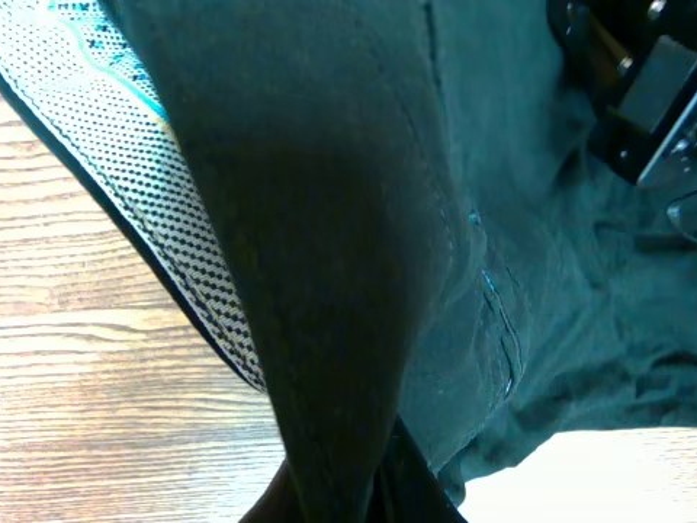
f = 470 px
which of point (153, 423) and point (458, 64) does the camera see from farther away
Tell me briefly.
Given point (153, 423) and point (458, 64), the farther one from the lens is point (153, 423).
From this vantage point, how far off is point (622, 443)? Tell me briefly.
Point (622, 443) lies at roughly 10.5 in from the camera.
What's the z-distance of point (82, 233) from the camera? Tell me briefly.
Looking through the camera, point (82, 233) is about 9.6 in away.
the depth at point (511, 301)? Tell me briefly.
The distance from the camera to point (511, 301) is 9.7 in.
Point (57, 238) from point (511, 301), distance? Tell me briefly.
Measured point to point, point (57, 238) and point (511, 301) are 9.4 in apart.
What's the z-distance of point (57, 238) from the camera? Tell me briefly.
From the lens, point (57, 238) is about 9.6 in away.
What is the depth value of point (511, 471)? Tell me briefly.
The distance between the lens and point (511, 471) is 10.6 in.
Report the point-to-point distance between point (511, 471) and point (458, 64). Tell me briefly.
The distance from point (511, 471) to point (458, 64) is 8.8 in.
